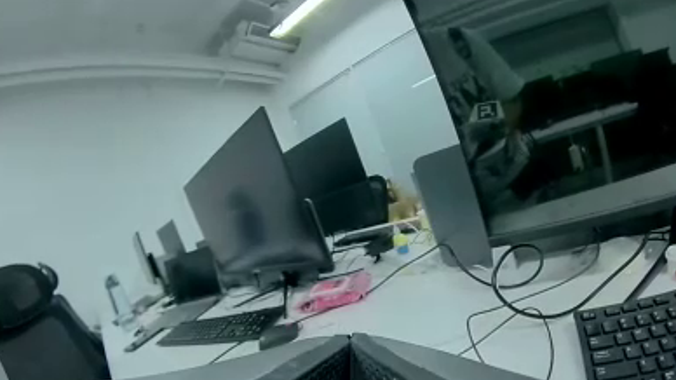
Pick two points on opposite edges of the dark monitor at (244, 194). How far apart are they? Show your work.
True size ≈ 36.1 cm
Opposite edges: (221, 146), (282, 272)
Apparent size = sqrt((282 - 221)^2 + (272 - 146)^2) = 140 px
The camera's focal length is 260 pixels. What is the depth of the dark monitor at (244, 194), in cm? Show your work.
Depth = focal length * true size / apparent size = 260 * 36.1 / 140 = 67.0 cm
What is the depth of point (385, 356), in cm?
8.7
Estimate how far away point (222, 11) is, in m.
2.476
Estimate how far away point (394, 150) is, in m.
2.945
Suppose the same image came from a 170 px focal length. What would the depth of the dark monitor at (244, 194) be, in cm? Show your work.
Depth = focal length * true size / apparent size = 170 * 36.1 / 140 = 43.8 cm
